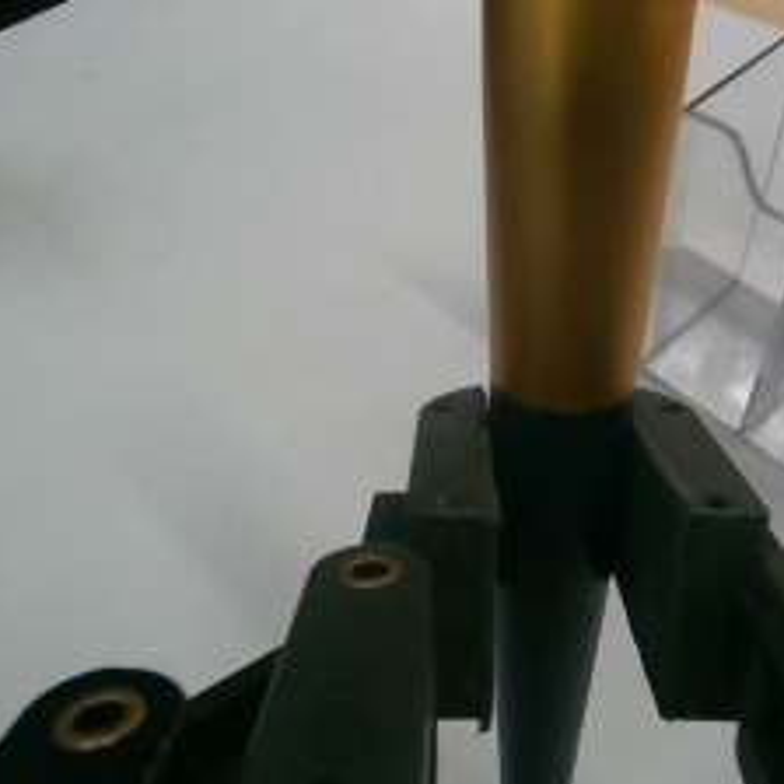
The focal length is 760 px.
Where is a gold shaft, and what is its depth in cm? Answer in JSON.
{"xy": [586, 57], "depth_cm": 6.5}
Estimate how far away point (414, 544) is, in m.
0.075
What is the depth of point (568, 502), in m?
0.091
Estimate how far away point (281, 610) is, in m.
0.221
